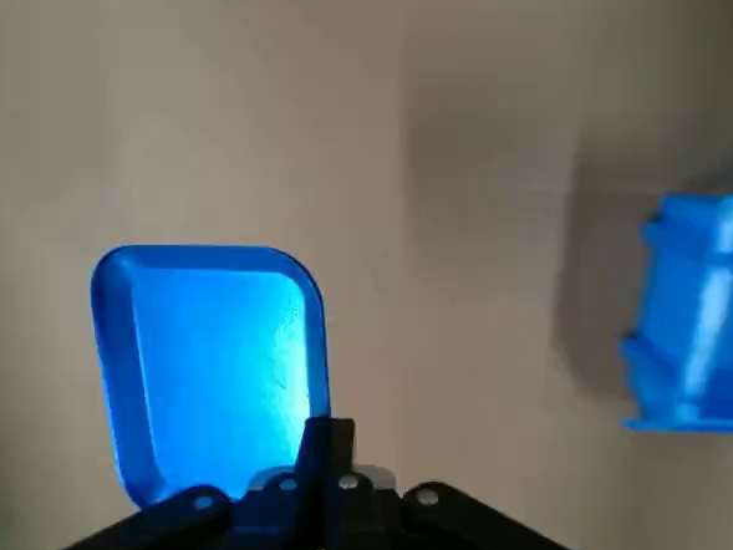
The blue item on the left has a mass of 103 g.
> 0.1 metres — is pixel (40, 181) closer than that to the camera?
no
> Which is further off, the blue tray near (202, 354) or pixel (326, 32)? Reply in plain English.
Pixel (326, 32).
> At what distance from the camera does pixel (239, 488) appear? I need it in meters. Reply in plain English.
Its depth is about 0.186 metres.
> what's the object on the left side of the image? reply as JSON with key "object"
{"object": "tray"}
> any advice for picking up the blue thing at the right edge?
Move the view right first so all of it is visible before you pick a grasp point.
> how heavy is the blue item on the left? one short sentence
Its mass is 103 g.
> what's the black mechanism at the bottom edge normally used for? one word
Gripping
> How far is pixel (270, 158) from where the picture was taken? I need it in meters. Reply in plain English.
Approximately 0.335 metres.
